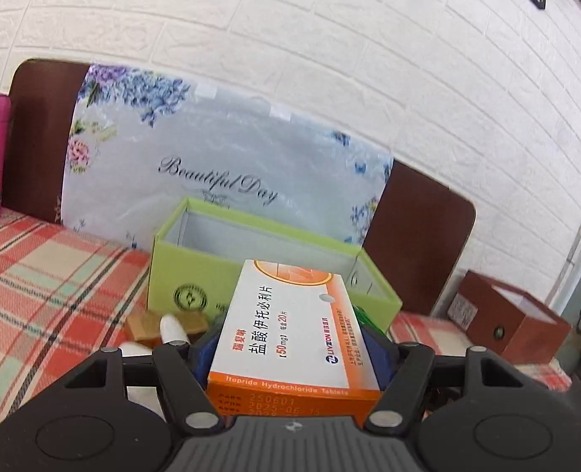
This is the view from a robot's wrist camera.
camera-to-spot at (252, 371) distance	101 mm.
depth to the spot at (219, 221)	444 mm.
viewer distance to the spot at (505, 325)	439 mm.
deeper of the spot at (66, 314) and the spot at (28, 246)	The spot at (28, 246).
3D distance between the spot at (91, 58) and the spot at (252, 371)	505 mm.
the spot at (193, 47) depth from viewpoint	379 mm.
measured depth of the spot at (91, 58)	351 mm.
